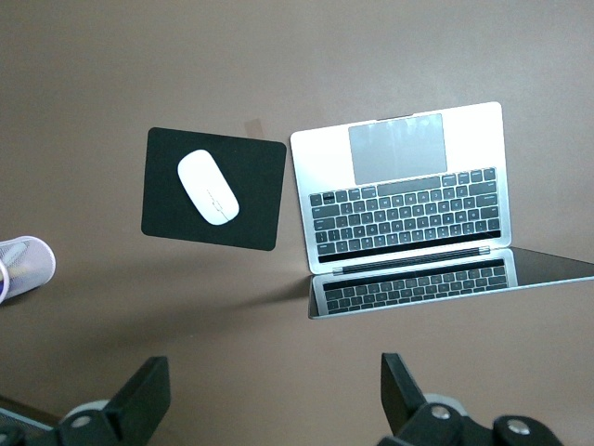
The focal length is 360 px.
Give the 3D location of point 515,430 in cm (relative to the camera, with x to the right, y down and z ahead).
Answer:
(5.6, 5.3, 9.3)

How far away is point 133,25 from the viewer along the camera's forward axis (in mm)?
509

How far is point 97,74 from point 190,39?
0.146 m

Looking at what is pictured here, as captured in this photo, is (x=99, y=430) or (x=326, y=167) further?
(x=326, y=167)

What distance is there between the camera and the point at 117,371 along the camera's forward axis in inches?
22.57

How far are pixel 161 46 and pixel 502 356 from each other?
0.692 metres

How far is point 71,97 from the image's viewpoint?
523mm

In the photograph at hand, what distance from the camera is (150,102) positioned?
1.711 feet

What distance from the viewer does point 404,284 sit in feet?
1.403

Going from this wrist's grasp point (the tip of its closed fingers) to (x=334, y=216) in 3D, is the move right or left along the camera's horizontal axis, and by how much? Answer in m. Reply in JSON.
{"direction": "right", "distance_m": 0.061}

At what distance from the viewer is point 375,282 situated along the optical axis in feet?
1.492

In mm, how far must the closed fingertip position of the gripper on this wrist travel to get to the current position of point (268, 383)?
449

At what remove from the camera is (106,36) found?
1.678 ft

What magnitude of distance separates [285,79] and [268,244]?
0.792ft

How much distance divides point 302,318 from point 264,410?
167 mm

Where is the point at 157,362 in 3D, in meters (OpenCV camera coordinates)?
(-0.056, 0.053, 0.141)

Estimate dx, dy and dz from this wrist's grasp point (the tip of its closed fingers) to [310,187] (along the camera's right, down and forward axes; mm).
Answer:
(26, -120, 362)

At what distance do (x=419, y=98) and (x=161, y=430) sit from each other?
25.82 inches

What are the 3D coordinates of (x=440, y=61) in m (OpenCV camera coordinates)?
(0.199, -0.234, 0.506)

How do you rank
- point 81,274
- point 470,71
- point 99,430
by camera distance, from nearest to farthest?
point 99,430, point 470,71, point 81,274

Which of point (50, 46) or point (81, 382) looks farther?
point (81, 382)

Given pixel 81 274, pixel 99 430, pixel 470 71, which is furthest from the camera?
pixel 81 274

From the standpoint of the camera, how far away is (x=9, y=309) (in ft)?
1.853

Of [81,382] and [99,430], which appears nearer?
[99,430]

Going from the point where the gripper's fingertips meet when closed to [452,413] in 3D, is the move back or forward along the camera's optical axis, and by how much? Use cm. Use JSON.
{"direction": "back", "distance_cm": 6.2}

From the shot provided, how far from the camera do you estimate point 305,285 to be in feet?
1.808

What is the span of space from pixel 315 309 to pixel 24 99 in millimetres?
524
